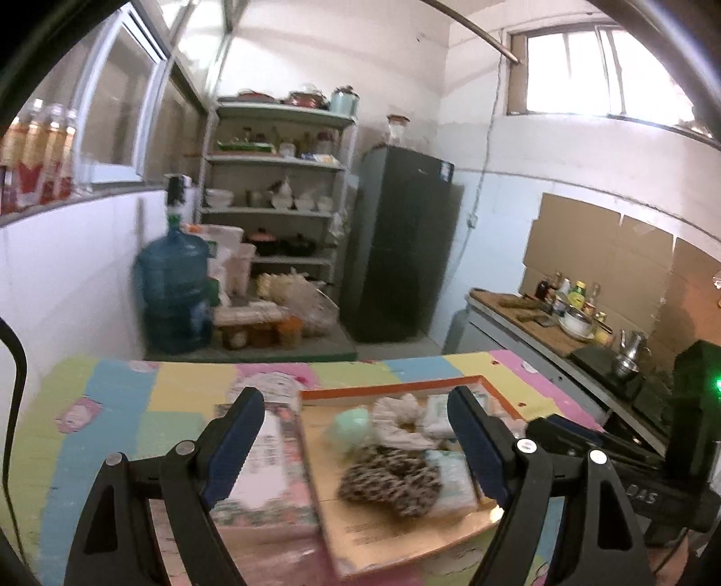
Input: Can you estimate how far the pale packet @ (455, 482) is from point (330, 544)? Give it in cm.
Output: 13.8 cm
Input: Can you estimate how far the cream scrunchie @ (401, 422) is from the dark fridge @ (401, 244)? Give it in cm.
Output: 174.2 cm
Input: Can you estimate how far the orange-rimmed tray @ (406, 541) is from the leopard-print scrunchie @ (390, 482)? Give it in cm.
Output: 6.5 cm
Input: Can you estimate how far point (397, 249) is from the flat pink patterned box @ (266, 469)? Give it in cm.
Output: 187.2 cm
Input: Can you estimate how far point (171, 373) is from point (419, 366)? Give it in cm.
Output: 42.0 cm
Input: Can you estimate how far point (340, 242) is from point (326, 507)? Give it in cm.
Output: 212.6 cm
